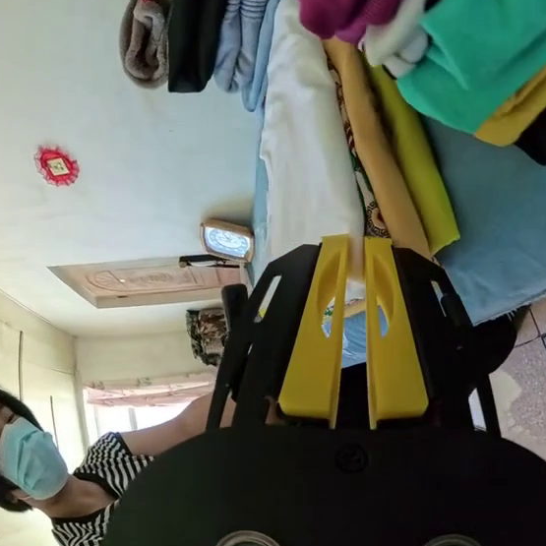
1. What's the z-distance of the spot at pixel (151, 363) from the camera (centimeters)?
I'd say 401.6 centimeters.
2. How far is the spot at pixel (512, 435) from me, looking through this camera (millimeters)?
The camera is 696 millimeters from the spot at pixel (512, 435).
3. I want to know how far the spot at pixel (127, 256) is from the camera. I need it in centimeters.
222.4 centimeters.
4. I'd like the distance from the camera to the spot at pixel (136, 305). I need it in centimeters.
The camera is 326.5 centimeters from the spot at pixel (136, 305).
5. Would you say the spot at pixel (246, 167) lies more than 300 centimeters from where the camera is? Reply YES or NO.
NO
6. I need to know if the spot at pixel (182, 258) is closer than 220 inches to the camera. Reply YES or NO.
YES
